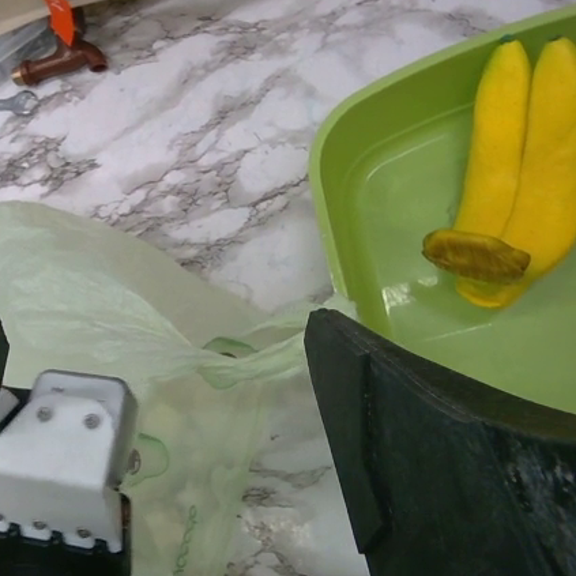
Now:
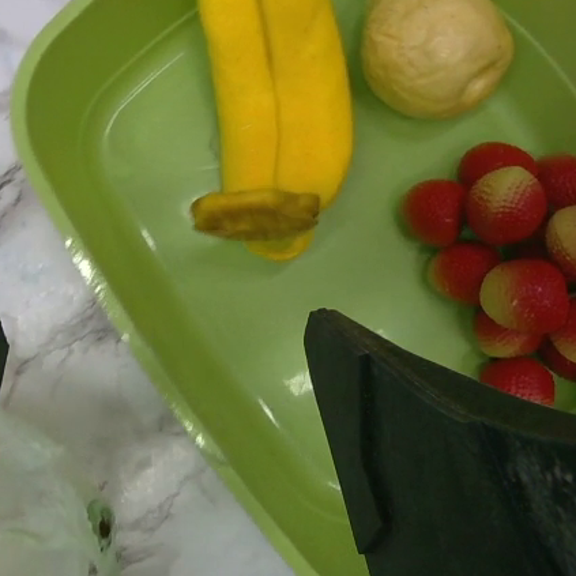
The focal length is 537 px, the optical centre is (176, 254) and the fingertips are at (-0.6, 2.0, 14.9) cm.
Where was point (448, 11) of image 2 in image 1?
out of view
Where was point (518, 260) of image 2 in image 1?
out of view
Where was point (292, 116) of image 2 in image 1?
[527, 200]
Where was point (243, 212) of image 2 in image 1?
[465, 247]
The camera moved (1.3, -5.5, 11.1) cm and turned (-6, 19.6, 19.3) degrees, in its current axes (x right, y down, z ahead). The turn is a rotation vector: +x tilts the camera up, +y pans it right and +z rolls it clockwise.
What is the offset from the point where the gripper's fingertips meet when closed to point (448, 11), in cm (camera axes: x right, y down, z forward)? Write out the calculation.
In image 1: out of view, so can't triangulate
Depth ≈ 26.1 cm
Right of the camera ≈ 13.4 cm
Down from the camera ≈ -12.0 cm
Offset = (right, down, depth) - fingertips = (13.4, -12.0, 26.1) - (-0.6, 2.0, 14.9) = (14.0, -14.0, 11.2) cm
Between the fingers? no
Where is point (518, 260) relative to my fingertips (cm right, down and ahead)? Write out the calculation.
In image 1: out of view, so can't triangulate
Depth ≈ 27.2 cm
Right of the camera ≈ 17.6 cm
Down from the camera ≈ 0.3 cm
Offset = (right, down, depth) - fingertips = (17.6, 0.3, 27.2) - (-0.6, 2.0, 14.9) = (18.2, -1.7, 12.3) cm
Between the fingers? no
